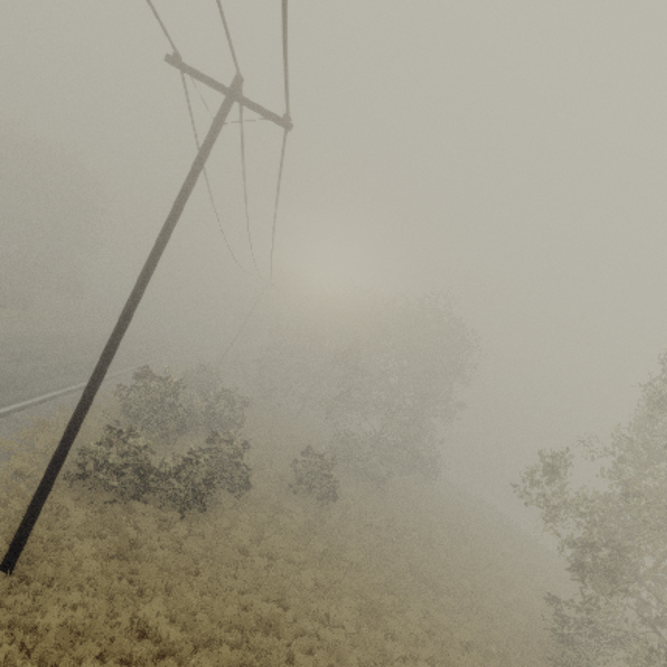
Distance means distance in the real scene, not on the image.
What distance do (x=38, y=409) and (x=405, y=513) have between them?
2152 cm

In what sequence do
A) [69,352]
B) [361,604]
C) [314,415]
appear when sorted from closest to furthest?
[361,604] → [69,352] → [314,415]

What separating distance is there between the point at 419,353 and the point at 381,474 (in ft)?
29.7

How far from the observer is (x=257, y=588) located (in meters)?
14.9

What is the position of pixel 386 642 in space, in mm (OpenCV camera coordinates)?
(1687, 9800, 14747)

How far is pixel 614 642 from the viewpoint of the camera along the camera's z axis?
1773cm

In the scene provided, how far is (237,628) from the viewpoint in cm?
1234

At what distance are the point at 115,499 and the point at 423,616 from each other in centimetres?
1207

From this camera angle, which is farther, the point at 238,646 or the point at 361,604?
the point at 361,604

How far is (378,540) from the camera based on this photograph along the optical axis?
24.4 metres

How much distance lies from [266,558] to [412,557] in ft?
32.9

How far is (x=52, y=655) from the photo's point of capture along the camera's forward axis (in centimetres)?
894

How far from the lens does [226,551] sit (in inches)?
609

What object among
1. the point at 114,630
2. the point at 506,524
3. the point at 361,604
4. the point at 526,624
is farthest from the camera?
the point at 506,524

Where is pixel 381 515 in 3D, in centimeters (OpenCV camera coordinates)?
(282, 1062, 2778)

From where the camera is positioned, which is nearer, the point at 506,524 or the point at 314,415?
the point at 506,524

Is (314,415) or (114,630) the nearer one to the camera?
(114,630)

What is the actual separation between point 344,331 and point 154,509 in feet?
84.9

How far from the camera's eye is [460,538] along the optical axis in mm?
30314

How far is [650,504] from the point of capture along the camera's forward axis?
48.0 ft

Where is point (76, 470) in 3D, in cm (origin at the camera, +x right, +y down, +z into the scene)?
(-912, 496, 1737)
